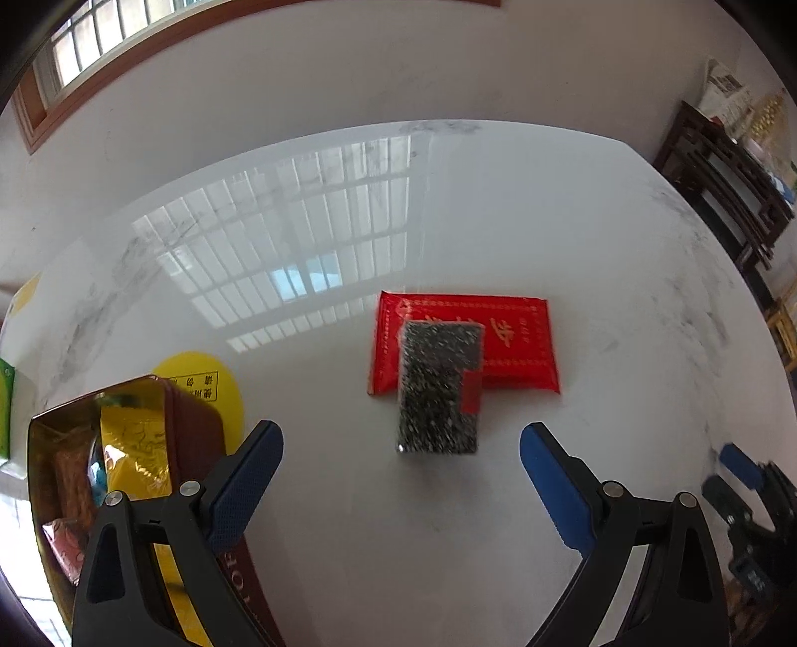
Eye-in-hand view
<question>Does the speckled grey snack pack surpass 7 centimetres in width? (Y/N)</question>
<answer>N.</answer>
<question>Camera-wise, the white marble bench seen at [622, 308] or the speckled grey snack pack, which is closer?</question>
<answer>The speckled grey snack pack.</answer>
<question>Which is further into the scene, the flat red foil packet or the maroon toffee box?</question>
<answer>The flat red foil packet.</answer>
